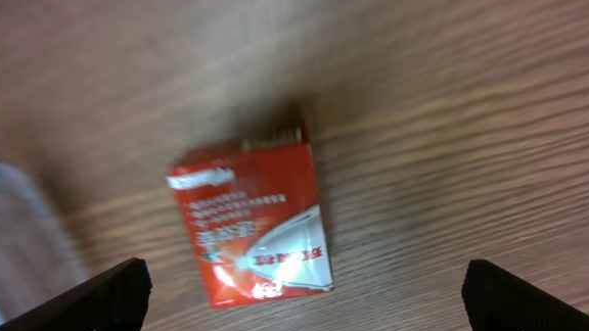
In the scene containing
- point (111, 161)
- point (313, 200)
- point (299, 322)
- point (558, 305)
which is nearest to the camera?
point (558, 305)

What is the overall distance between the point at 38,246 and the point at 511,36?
0.28m

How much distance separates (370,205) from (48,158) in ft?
0.62

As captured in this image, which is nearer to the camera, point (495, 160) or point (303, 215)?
point (303, 215)

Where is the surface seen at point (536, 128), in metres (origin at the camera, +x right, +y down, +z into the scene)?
(0.140, -0.022, 0.187)

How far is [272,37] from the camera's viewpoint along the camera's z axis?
0.17 metres

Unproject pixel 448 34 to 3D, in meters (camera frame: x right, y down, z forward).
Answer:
(0.081, -0.069, 0.171)

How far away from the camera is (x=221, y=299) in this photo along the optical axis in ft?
0.60

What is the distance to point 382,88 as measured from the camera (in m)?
0.18

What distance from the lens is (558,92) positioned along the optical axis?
18.1cm

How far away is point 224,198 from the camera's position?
0.546 feet

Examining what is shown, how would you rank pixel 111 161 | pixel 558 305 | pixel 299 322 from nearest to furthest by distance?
pixel 558 305 → pixel 111 161 → pixel 299 322

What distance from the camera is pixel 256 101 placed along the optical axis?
0.18 metres

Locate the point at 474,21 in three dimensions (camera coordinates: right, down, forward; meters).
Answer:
(0.095, -0.075, 0.169)

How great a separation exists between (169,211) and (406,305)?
16.7 centimetres

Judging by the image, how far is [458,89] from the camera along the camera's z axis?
180mm

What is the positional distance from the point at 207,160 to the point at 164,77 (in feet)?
0.18

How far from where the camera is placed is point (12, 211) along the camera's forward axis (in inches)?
6.86

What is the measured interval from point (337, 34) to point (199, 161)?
96 millimetres

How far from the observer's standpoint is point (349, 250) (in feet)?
0.69

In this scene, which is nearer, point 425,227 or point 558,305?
point 558,305

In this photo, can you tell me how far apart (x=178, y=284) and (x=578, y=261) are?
0.26 metres

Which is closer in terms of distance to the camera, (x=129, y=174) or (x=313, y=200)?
(x=313, y=200)
